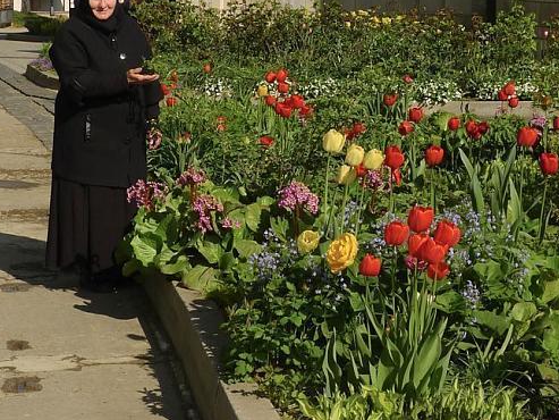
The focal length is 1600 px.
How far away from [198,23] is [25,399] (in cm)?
1137

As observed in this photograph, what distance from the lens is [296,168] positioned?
7888mm

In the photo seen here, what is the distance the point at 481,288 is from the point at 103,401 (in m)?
1.55

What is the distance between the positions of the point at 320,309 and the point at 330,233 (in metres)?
0.81

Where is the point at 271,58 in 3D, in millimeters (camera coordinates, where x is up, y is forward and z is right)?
(1470, 15533, -77)

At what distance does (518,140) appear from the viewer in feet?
21.8

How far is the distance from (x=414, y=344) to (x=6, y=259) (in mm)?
4322

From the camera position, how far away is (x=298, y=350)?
17.4ft

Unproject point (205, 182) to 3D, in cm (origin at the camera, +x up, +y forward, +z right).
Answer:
(13, 734, -34)

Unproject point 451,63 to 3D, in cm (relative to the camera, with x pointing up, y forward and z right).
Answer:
(133, 1447, 156)

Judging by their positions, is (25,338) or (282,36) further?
(282,36)

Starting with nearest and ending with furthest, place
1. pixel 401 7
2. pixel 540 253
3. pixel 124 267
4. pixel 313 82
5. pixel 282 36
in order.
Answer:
pixel 540 253
pixel 124 267
pixel 313 82
pixel 282 36
pixel 401 7

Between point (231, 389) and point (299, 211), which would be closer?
point (231, 389)

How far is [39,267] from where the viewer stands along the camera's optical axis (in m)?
8.39

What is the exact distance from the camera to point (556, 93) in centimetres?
947

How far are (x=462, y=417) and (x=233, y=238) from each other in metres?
2.50

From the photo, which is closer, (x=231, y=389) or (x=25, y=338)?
(x=231, y=389)

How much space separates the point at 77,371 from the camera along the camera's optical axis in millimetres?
6362

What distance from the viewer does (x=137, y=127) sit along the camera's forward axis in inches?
306

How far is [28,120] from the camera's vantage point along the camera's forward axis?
50.6ft

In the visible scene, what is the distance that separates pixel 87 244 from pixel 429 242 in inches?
139

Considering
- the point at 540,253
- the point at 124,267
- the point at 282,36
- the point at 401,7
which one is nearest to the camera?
the point at 540,253

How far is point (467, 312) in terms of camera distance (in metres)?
5.14
